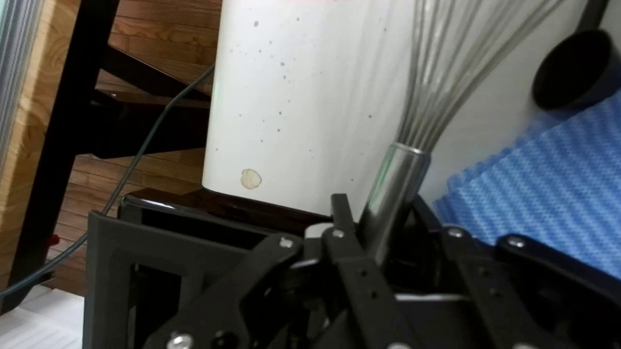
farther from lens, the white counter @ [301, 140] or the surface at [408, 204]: the white counter @ [301, 140]
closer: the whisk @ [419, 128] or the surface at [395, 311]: the surface at [395, 311]
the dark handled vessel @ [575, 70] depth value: 6 in
